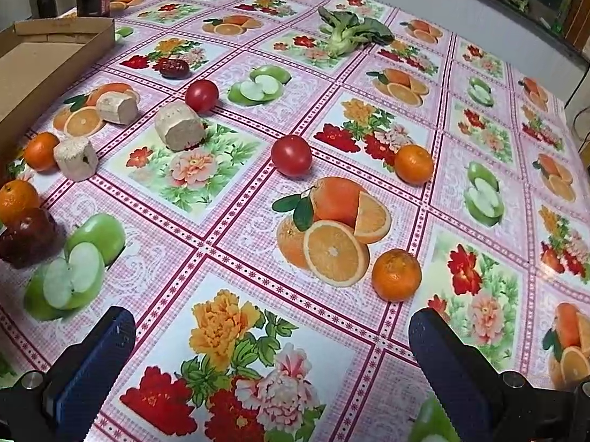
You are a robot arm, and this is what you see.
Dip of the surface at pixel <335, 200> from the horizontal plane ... 1 deg
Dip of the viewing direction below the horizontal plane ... 56 deg
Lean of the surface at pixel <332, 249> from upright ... 89 deg
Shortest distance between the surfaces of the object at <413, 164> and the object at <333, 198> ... 34 millimeters
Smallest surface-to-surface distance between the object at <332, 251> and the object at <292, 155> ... 37 millimeters
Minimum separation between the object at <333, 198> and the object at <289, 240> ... 16 millimeters
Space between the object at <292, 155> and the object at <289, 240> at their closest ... 32 millimeters
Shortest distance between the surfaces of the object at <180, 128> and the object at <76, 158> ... 51 millimeters
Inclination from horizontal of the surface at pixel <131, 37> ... 0 deg
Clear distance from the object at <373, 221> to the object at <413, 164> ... 31 millimeters
